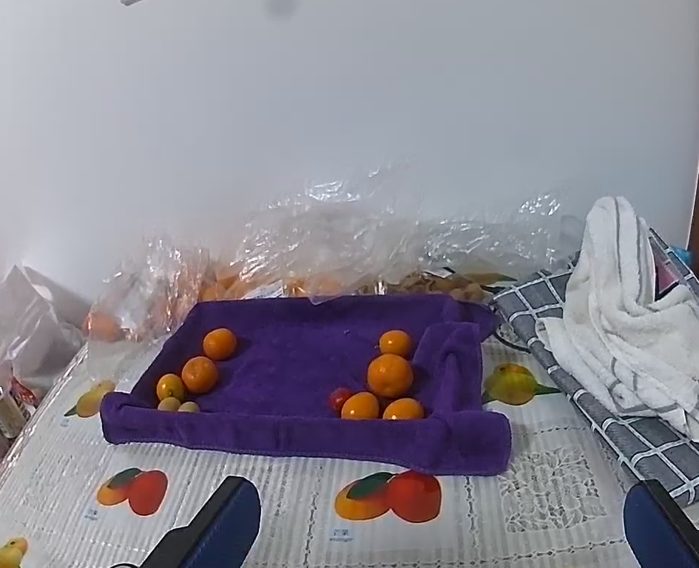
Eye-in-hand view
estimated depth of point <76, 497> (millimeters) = 362
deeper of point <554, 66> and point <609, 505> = point <554, 66>
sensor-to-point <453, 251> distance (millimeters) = 504
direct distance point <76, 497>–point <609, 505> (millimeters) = 488
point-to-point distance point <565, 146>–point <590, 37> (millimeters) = 163
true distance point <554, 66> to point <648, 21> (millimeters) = 164
